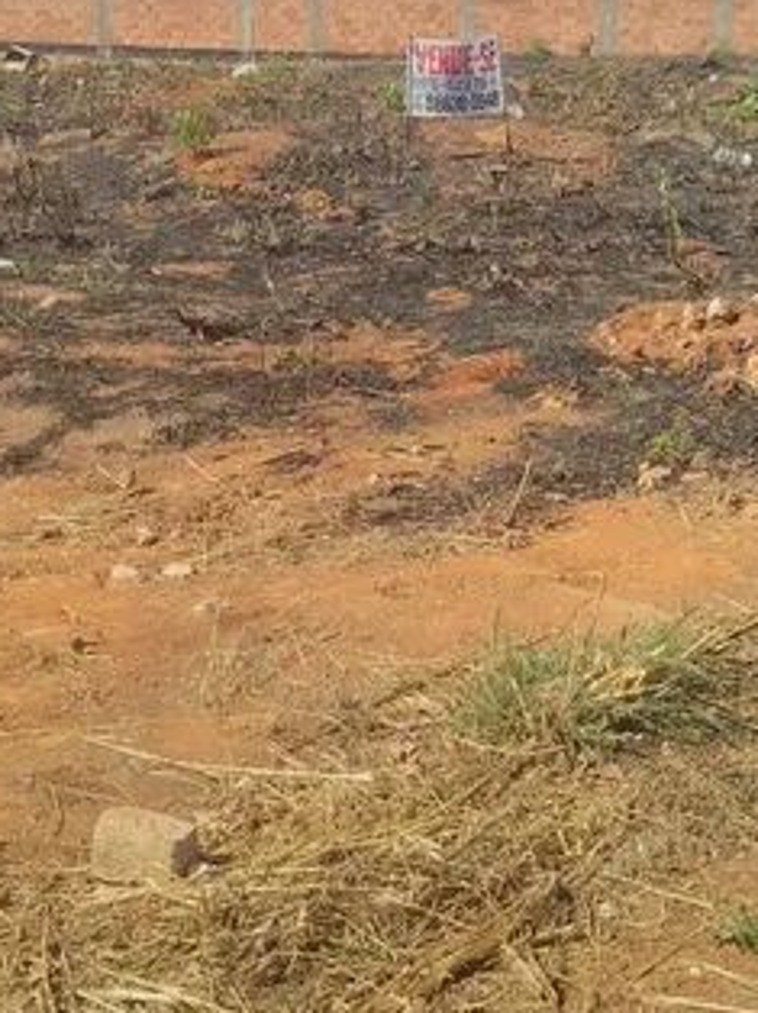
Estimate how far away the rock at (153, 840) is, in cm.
340.6
